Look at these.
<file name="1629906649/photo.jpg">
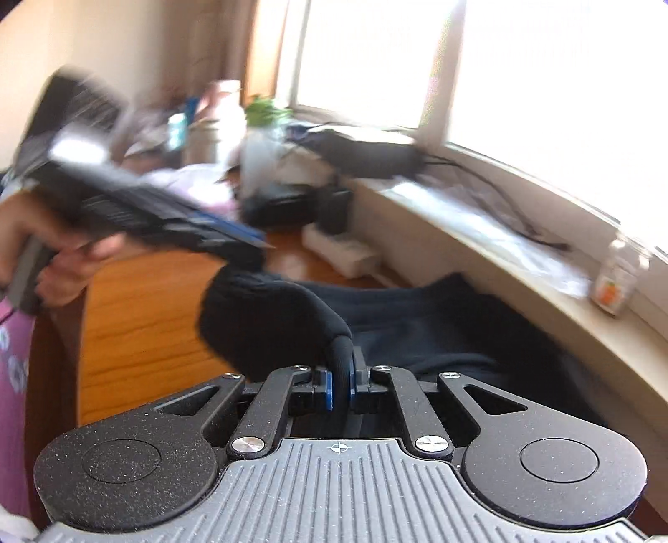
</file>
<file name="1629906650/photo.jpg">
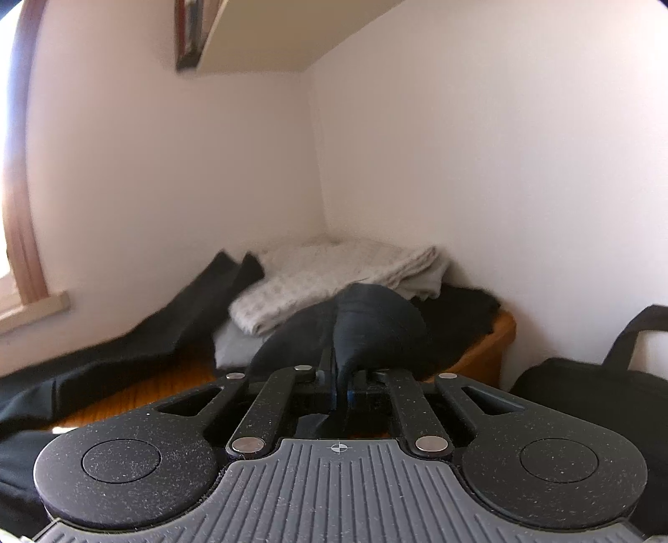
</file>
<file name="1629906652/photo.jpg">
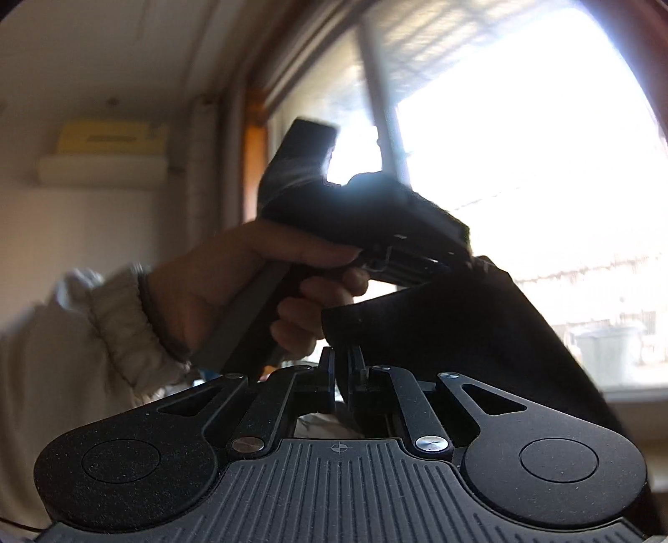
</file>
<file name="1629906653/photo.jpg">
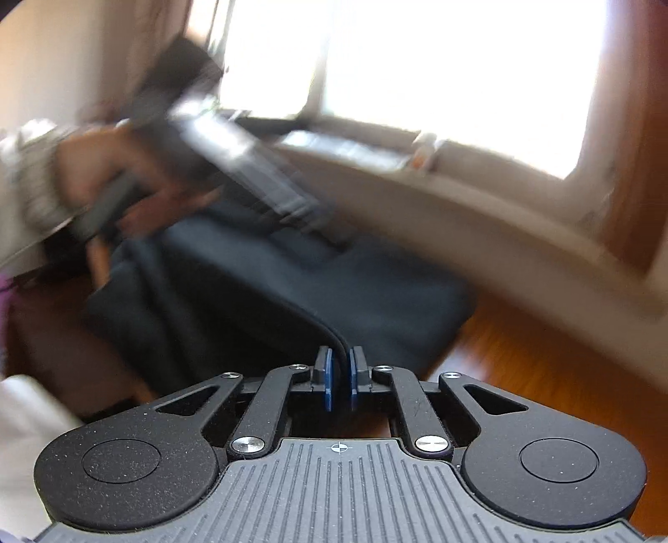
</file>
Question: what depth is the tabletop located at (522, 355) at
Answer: approx. 0.290 m

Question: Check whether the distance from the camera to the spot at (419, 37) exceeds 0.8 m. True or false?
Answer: false

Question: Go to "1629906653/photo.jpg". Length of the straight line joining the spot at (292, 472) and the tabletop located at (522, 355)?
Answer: approx. 0.321 m

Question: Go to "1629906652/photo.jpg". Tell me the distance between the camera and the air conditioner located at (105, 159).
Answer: approx. 1.335 m

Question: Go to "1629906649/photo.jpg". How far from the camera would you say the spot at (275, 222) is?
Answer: approx. 0.492 m

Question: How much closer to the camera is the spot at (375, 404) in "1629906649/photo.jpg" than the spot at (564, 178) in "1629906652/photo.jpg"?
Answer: 0.299 m

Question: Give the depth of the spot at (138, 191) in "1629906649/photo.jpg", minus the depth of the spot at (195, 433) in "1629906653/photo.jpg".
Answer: 0.078 m

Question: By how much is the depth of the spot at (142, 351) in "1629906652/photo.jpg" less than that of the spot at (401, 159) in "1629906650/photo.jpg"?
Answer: 0.225 m

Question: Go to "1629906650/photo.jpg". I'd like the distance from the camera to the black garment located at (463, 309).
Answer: approx. 0.339 m

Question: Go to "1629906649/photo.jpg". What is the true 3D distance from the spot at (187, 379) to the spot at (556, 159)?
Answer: approx. 0.478 m

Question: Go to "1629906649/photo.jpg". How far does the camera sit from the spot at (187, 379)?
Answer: approx. 0.236 m

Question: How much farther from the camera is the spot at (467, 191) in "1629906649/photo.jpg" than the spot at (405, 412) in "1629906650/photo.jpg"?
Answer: 0.284 m

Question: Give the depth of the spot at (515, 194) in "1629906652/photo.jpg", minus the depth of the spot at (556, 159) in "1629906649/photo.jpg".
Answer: 0.169 m

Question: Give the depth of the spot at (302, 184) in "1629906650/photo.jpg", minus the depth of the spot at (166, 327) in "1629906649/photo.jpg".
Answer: 0.322 m

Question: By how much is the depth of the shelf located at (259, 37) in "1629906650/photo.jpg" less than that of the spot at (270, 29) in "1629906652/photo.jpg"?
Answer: 0.727 m

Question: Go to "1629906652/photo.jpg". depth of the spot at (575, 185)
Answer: approx. 0.374 m

